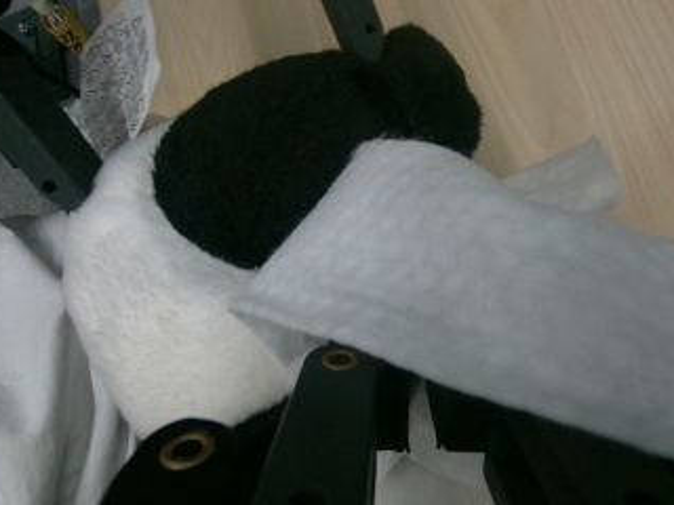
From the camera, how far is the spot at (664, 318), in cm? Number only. 6.5
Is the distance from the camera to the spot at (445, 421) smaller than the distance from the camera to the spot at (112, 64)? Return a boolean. True
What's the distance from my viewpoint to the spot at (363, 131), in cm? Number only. 11.3
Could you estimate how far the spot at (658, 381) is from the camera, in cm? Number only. 6.0
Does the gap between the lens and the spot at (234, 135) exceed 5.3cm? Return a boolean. True
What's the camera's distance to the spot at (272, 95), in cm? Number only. 11.2
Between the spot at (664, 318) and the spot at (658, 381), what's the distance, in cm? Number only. 1.0
